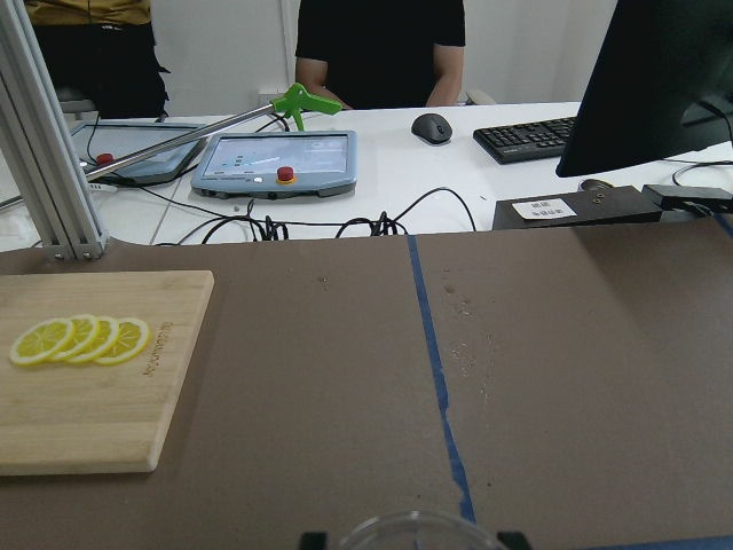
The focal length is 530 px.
Input: Is it the point at column 480, row 336 or the point at column 661, row 157 that's farther from the camera?
Output: The point at column 661, row 157.
Input: Am I right that the point at column 425, row 172 is closer to the camera than the point at column 172, row 233, or not?
Output: No.
Input: Camera distance of the point at column 477, row 360? A rough figure will do.
Output: 50 cm.
Input: Could you estimate how far the point at column 78, row 372 is from the camera? A rough figure will do.
Output: 47 cm.
Input: I need to know: is the point at column 574, row 532 over 30 cm from the camera?
Output: Yes.
Input: Find the distance between the point at column 574, row 532 and the point at column 477, row 360. A rough figure will do.
Output: 17 cm.
